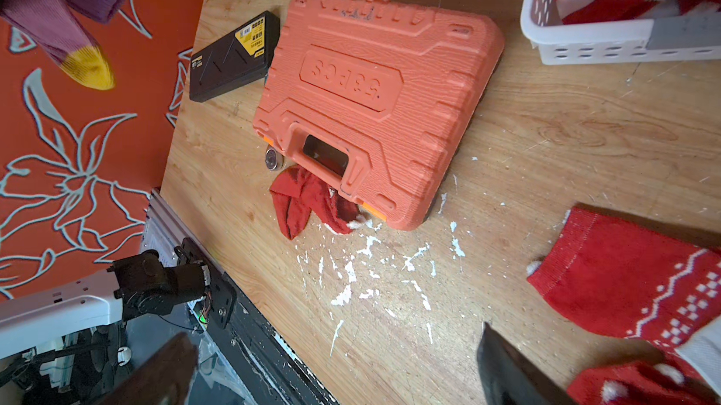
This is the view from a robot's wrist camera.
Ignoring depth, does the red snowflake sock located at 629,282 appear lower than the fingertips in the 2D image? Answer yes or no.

No.

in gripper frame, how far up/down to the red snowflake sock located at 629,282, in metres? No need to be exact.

0.06 m down.

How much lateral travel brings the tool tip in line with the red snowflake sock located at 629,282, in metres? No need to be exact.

0.20 m to the right.

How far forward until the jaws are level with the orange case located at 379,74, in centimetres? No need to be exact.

25 cm.

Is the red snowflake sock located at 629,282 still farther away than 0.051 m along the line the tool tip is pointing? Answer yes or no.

Yes.

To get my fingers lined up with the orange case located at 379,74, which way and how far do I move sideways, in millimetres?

40 mm to the right.

